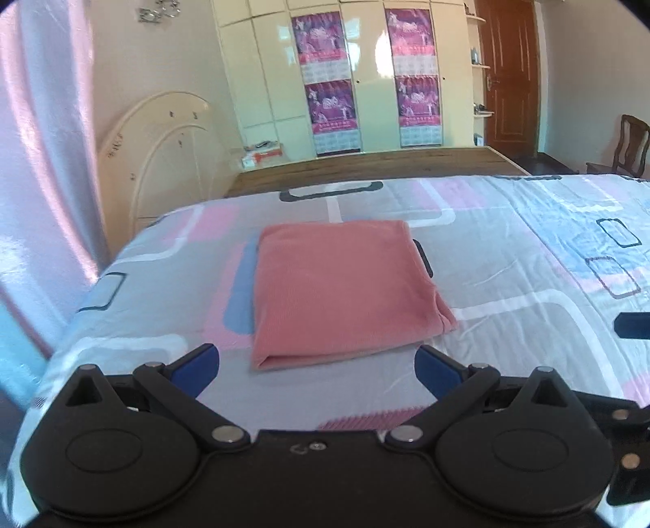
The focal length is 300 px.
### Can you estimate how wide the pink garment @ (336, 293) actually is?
The pink garment @ (336, 293): about 32.0 cm.

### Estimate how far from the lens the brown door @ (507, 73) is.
The brown door @ (507, 73) sits about 229.2 cm away.

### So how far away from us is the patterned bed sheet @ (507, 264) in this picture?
About 45.0 cm from the camera.

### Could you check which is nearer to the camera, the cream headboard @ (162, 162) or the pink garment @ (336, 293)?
The pink garment.

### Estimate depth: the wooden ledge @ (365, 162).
Somewhere near 195.2 cm.

